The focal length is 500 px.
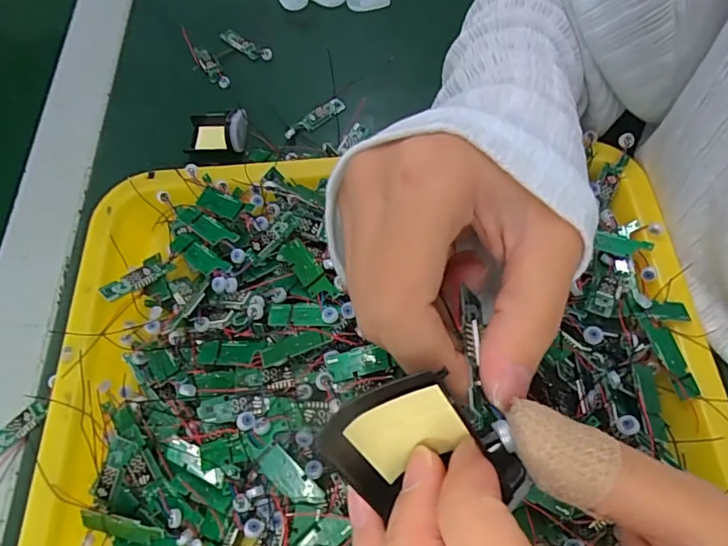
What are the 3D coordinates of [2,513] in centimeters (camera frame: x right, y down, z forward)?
(-18.8, 12.6, 25.9)

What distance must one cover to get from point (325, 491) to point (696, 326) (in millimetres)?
199

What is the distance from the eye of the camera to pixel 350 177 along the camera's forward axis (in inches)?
5.86

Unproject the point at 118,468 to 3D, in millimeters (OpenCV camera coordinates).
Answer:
(-120, 96, 244)

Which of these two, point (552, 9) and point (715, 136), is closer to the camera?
point (715, 136)

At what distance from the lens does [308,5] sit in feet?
1.417

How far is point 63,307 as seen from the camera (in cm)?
31.5

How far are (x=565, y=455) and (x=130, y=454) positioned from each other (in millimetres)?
214

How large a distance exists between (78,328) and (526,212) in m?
0.239

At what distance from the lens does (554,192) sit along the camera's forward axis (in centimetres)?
13.5

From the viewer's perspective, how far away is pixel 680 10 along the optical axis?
23.1 centimetres

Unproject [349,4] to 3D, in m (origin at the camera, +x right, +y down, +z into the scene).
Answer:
(-0.012, -0.227, 0.429)

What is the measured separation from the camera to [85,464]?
0.252 m

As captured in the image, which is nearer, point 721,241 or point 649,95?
point 721,241

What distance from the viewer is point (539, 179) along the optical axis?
13.4 cm

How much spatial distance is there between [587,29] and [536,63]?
89 millimetres

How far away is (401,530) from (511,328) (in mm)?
56

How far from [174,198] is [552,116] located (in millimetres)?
236

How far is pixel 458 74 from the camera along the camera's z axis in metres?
0.232

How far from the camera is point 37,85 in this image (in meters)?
1.408

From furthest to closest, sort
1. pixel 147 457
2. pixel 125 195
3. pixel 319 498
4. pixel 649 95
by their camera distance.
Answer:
pixel 125 195, pixel 649 95, pixel 147 457, pixel 319 498

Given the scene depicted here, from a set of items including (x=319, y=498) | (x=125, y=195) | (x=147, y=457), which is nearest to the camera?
(x=319, y=498)
